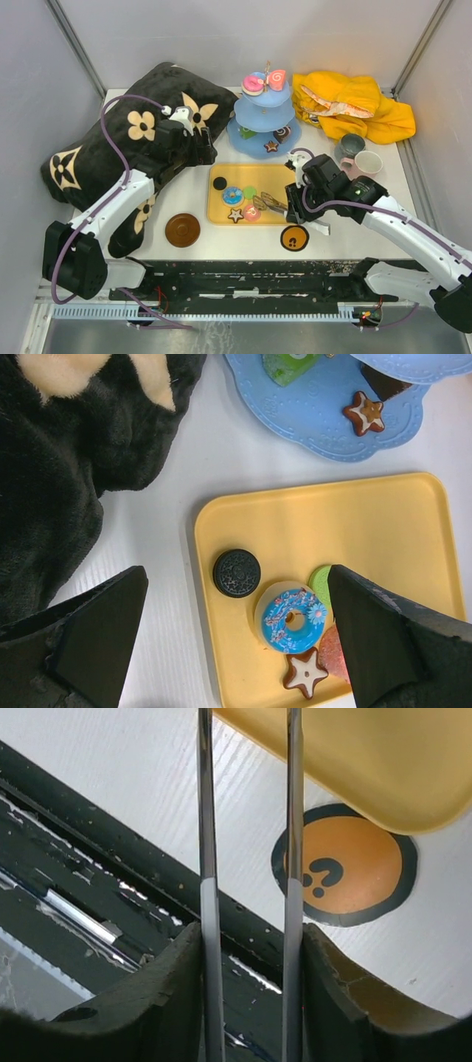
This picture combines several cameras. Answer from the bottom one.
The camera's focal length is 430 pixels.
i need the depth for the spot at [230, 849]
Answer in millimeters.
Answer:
300 millimeters.
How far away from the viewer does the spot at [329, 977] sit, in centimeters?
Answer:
9.4 centimeters.
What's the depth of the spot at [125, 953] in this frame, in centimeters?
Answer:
35.9 centimeters.
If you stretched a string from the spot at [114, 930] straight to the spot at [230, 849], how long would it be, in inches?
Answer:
5.0 inches.
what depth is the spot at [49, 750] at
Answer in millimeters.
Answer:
321 millimeters.
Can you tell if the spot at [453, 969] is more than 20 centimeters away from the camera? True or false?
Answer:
True.
